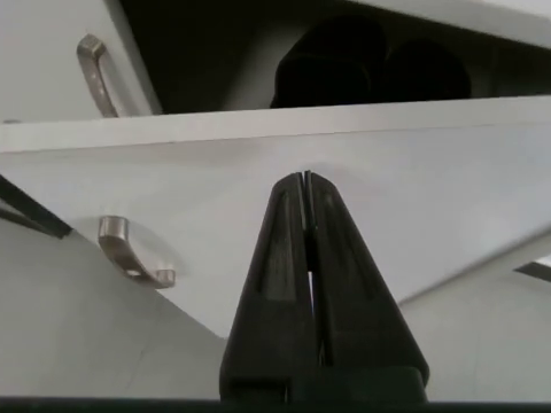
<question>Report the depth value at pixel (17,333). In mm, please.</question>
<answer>about 959 millimetres</answer>
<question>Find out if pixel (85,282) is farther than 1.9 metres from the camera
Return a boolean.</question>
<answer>false</answer>
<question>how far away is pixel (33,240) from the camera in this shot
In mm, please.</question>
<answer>about 1043 millimetres</answer>
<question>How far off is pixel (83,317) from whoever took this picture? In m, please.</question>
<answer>about 0.969 metres</answer>
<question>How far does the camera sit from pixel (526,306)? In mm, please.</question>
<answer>about 1026 millimetres</answer>
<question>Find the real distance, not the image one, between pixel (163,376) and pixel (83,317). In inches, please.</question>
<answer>about 10.4 inches</answer>
